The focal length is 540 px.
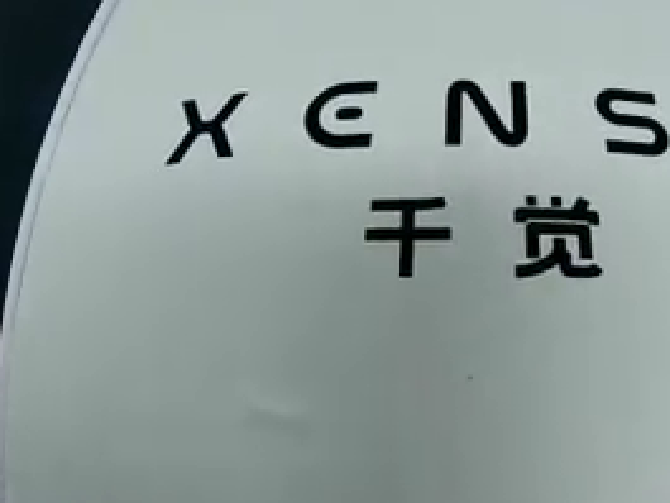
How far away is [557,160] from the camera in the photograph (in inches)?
3.05

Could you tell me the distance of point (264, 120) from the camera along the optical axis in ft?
0.298

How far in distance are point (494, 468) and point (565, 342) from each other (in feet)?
0.066

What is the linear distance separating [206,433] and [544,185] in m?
0.062

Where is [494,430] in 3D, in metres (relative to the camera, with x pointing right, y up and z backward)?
(0.021, -0.023, -0.065)

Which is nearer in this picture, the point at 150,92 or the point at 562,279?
the point at 562,279

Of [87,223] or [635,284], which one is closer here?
[635,284]

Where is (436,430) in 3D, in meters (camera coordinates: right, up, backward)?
(0.013, -0.024, -0.067)

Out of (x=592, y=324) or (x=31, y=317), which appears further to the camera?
(x=31, y=317)

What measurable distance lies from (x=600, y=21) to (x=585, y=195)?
0.040m

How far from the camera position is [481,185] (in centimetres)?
7.8

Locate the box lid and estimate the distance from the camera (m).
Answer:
[466,251], 0.075 m

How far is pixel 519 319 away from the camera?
7.0 centimetres

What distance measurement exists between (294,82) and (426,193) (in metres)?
0.033

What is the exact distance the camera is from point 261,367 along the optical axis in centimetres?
7.5

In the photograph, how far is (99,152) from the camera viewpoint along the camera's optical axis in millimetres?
98

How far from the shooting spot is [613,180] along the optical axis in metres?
0.075

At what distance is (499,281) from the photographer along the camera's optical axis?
72 mm
